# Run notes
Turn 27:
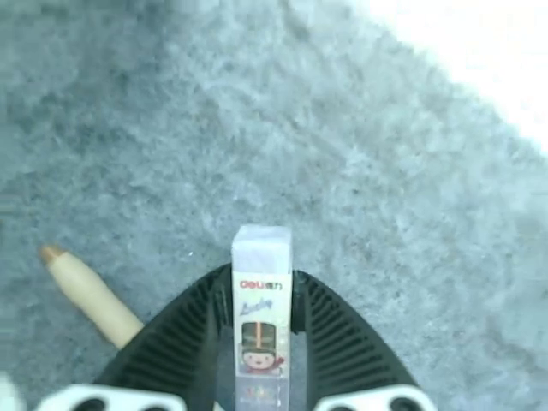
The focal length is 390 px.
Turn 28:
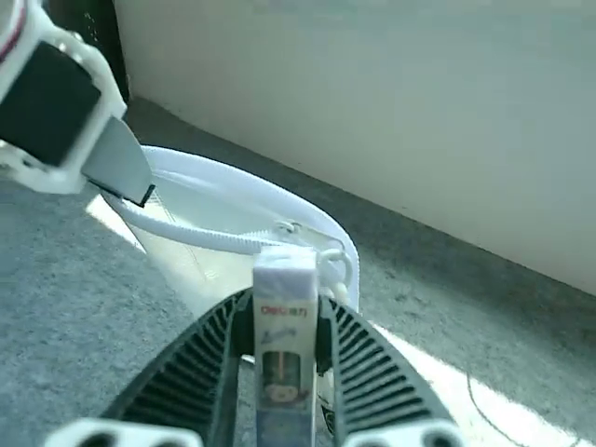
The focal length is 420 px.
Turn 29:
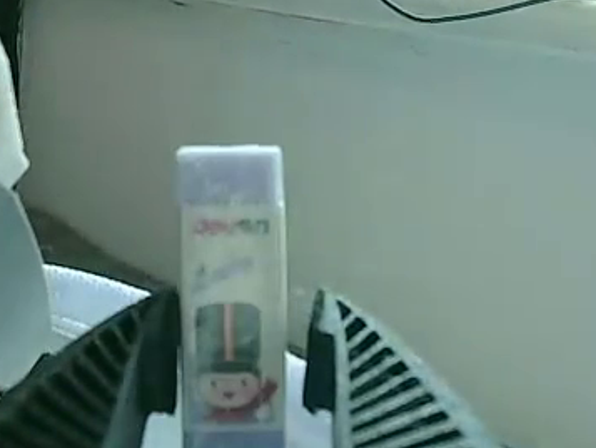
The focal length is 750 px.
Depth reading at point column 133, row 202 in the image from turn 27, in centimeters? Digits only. 12.7
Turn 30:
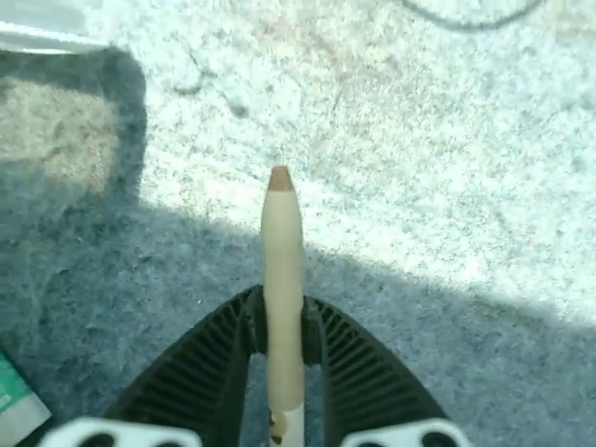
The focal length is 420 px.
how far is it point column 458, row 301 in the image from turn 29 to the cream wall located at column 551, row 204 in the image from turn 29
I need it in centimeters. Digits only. 8.6
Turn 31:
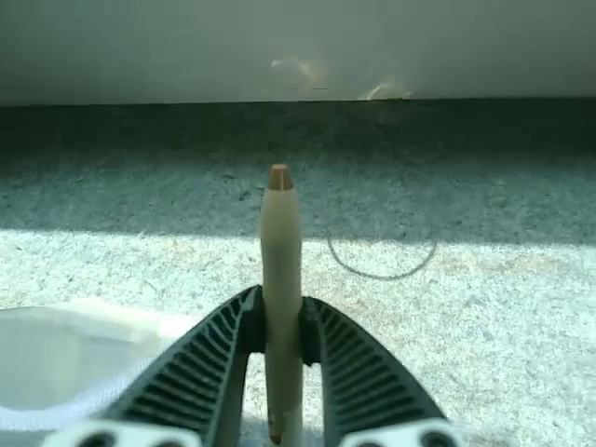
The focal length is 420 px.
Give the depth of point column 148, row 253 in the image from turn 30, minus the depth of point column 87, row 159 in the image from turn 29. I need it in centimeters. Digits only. -48.7
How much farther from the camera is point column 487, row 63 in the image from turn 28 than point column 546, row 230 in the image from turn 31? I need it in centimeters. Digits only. 7.1
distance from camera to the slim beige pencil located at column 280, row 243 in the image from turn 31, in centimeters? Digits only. 11.0
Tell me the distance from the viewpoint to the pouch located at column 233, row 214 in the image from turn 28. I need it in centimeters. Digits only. 19.8
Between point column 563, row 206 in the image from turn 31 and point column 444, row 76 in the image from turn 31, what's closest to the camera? point column 563, row 206 in the image from turn 31
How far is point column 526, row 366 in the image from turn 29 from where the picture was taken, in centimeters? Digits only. 46.1
